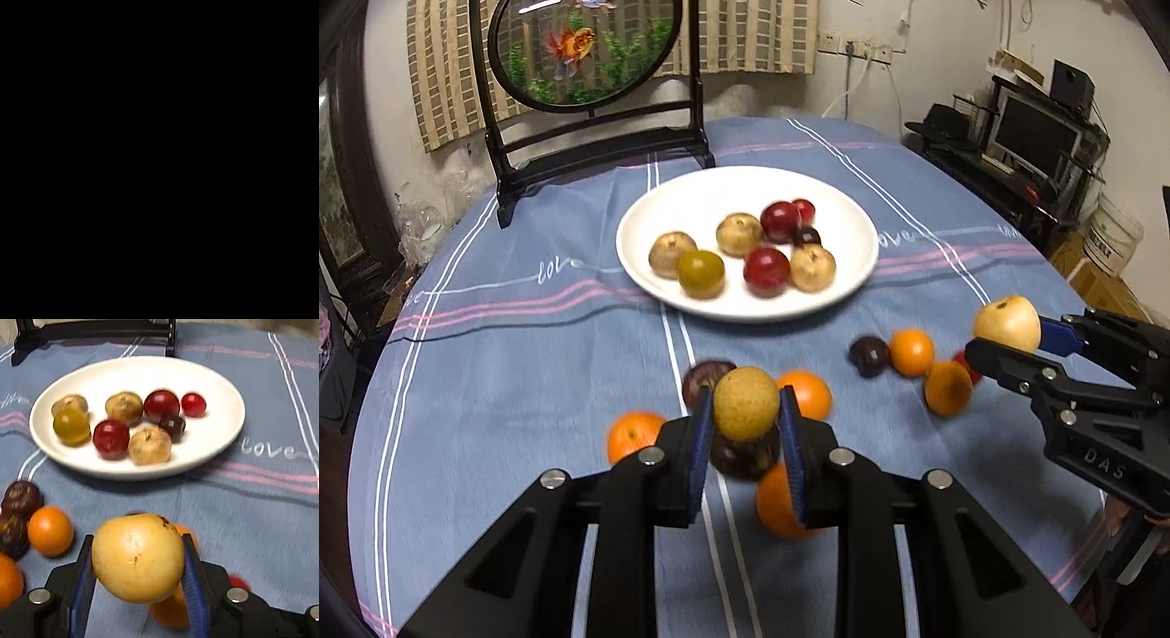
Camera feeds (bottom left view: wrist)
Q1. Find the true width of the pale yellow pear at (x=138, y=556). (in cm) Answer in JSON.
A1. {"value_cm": 3.4}

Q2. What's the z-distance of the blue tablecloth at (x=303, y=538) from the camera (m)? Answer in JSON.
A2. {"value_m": 0.209}

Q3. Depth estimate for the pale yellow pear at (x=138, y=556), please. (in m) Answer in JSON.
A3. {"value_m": 0.093}

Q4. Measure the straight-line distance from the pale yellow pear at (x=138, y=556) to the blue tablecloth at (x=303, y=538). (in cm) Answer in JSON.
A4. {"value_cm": 18.5}

